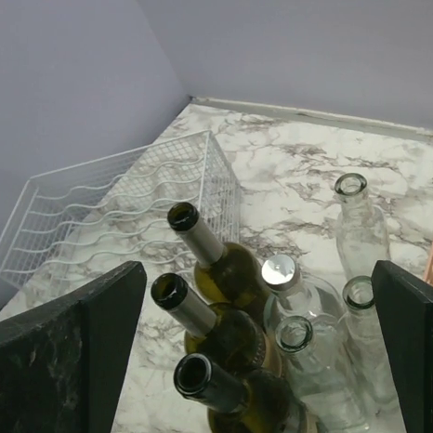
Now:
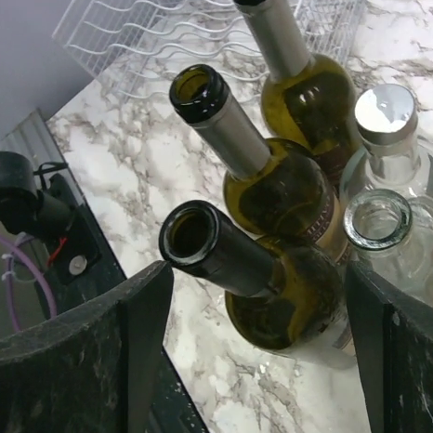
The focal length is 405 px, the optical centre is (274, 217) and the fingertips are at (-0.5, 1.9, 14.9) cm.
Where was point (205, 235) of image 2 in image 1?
[203, 373]
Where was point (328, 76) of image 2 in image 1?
[236, 254]
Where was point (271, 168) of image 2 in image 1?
[218, 325]
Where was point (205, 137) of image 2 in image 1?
[176, 316]
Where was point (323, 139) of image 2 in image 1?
[242, 294]
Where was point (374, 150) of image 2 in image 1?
[280, 294]
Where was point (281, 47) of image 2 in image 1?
[205, 247]
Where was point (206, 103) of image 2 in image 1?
[176, 296]
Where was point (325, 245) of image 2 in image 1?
[268, 366]
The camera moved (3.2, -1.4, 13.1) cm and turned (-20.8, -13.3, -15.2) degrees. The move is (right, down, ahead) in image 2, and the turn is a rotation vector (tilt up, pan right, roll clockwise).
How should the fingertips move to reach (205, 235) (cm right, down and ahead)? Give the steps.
Match in image 1: (203, 373)
Lens distortion: small
Corrected for the turn = (203, 373) rotated by (20.8, 13.3, 15.2) degrees = (283, 209)
Parallax in x = 283 - 205 = 78 px
Pixels from centre = 283 - 274 = 9 px
Depth = (focal length · move right - pixels from centre · move ahead) / parallax = (405 · 3.2 - 9 · 13.1) / 78 = (1296 - 117.9) / 78 = 1178.1 / 78 = 15.1 cm
Right of the camera = (x - centre x) · depth / focal length = (205 - 274) · 15.1 / 405 = -2.6 cm
Down from the camera = (y - centre y) · depth / focal length = (235 - 217) · 15.1 / 405 = 0.7 cm
Offset = (right, down, depth) - fingertips = (-2.6, 0.7, 15.1) - (-0.5, 1.9, 14.9) = (-2.1, -1.2, 0.2) cm
Would the fingertips close on that exact spot? maybe
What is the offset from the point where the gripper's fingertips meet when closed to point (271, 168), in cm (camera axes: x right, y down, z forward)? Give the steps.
Match in image 1: (218, 325)
Lens distortion: small
Corrected for the turn = (218, 325) rotated by (20.8, 13.3, 15.2) degrees = (306, 171)
Parallax in x = 306 - 271 = 35 px
Pixels from centre = 306 - 274 = 32 px
Depth = (focal length · move right - pixels from centre · move ahead) / parallax = (405 · 3.2 - 32 · 13.1) / 35 = (1296 - 419.2) / 35 = 876.8 / 35 = 25.1 cm
Right of the camera = (x - centre x) · depth / focal length = (271 - 274) · 25.1 / 405 = -0.2 cm
Down from the camera = (y - centre y) · depth / focal length = (168 - 217) · 25.1 / 405 = -3.0 cm
Offset = (right, down, depth) - fingertips = (-0.2, -3.0, 25.1) - (-0.5, 1.9, 14.9) = (0.3, -4.9, 10.2) cm
Would the fingertips close on that exact spot? no
